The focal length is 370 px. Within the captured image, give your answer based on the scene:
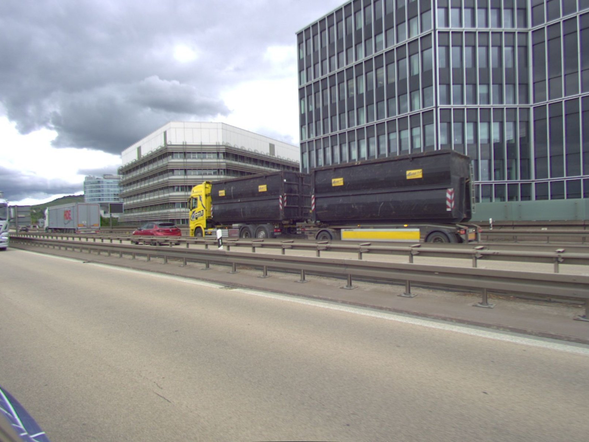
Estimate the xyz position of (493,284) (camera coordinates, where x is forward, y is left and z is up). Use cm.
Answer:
(555, -303, -94)

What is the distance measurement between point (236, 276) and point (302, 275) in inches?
73.6

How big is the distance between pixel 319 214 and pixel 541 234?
34.7ft

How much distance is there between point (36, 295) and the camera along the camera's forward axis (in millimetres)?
8414

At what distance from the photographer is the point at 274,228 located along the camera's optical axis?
1979 centimetres

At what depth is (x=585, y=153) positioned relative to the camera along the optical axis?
38.3 metres

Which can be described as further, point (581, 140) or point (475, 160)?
point (581, 140)

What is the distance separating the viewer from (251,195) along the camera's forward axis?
20.5 meters

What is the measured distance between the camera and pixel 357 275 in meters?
7.10

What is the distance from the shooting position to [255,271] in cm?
1052

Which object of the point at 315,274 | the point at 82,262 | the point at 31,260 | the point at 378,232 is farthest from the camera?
the point at 31,260

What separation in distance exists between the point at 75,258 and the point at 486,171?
17882 millimetres

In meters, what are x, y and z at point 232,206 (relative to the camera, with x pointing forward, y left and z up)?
(21.75, 3.68, 0.86)

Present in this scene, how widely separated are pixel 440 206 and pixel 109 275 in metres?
11.4

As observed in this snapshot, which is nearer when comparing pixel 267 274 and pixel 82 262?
pixel 267 274

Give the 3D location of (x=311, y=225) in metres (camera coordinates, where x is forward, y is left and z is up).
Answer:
(19.27, -0.92, -0.24)

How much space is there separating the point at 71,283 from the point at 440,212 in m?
12.1

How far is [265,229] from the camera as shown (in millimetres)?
19611

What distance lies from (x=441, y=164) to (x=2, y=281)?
1446 centimetres

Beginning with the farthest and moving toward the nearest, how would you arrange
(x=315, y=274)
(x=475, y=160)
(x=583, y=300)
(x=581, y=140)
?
(x=581, y=140) → (x=475, y=160) → (x=315, y=274) → (x=583, y=300)

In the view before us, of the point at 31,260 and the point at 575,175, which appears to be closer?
the point at 31,260

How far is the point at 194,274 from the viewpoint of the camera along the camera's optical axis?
35.6 ft

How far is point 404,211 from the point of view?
14.3 m
